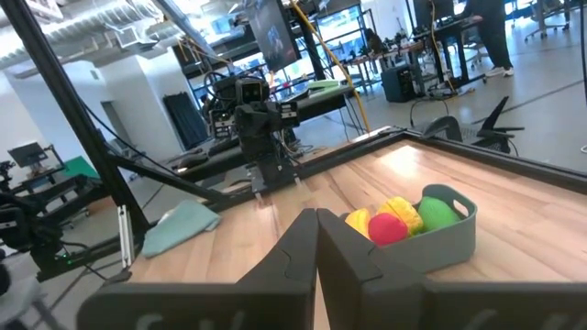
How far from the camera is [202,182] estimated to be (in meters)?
1.12

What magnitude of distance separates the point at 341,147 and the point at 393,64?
441.0cm

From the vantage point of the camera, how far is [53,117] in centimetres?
454.6

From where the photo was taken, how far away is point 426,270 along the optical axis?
0.34 metres

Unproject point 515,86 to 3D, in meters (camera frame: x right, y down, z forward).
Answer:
(2.642, -0.946, 3.447)

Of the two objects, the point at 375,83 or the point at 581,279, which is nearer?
the point at 581,279

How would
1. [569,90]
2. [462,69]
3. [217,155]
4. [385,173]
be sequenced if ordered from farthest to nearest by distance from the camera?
[462,69], [569,90], [217,155], [385,173]

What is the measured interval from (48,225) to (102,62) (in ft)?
18.22

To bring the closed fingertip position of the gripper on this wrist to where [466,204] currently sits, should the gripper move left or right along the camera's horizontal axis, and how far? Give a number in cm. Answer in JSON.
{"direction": "right", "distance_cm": 19.8}

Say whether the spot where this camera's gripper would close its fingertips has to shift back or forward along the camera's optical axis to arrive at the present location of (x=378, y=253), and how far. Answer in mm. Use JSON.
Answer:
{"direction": "back", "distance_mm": 39}

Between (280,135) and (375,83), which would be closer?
(280,135)

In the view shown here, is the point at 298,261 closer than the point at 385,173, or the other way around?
the point at 298,261

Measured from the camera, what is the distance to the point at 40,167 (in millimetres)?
4070

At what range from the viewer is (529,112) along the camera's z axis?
275.0 cm

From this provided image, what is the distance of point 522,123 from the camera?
2598 mm

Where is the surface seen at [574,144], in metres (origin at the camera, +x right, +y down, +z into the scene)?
(1.945, -0.157, 2.015)

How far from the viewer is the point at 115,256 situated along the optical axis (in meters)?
0.73

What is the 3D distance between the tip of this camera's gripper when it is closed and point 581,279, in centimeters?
32.0

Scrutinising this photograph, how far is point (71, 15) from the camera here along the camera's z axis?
379.4 centimetres

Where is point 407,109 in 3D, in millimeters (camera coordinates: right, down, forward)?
(1511, -745, 3826)

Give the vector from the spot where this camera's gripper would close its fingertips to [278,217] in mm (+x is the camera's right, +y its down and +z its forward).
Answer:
(-36, 87, 511)

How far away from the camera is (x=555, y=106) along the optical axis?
2.65 m

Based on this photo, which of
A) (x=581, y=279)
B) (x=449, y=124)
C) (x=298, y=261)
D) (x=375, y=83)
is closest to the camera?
(x=298, y=261)

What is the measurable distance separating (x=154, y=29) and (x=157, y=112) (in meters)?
1.39

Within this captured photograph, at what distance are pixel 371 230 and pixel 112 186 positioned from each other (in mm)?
638

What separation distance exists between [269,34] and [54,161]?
4520mm

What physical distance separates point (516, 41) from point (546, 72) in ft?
7.25
